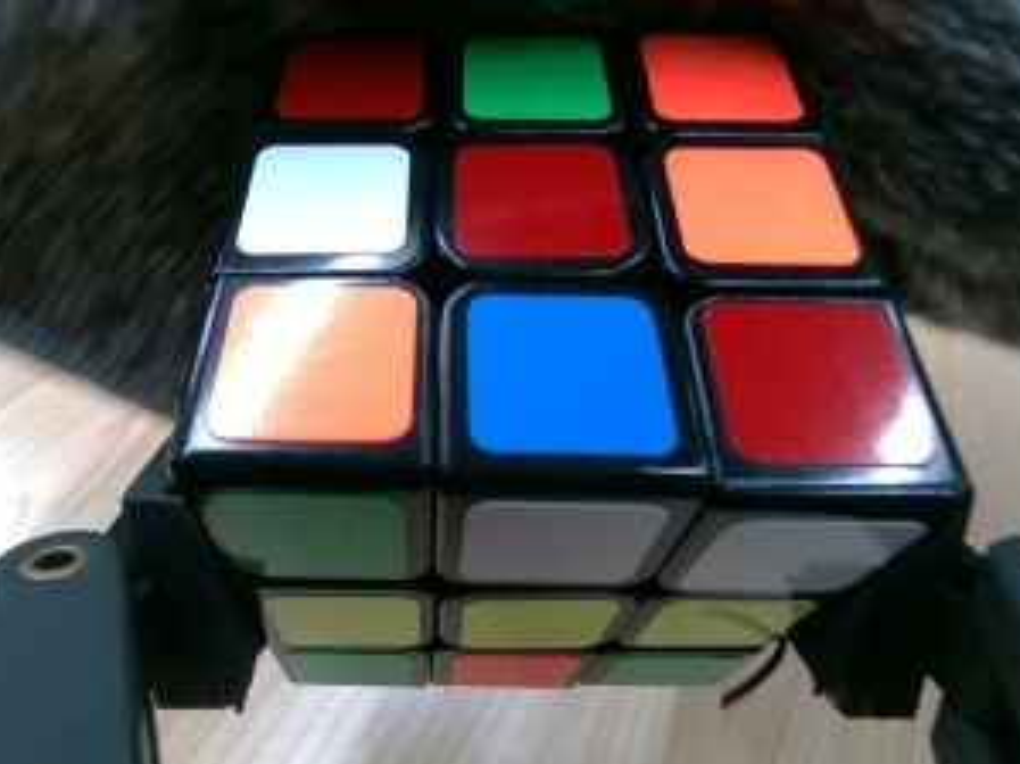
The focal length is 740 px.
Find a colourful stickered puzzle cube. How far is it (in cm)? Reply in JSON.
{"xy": [564, 434], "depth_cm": 6.4}
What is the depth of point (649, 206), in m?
0.08
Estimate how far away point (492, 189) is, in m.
0.08
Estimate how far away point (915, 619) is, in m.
0.07
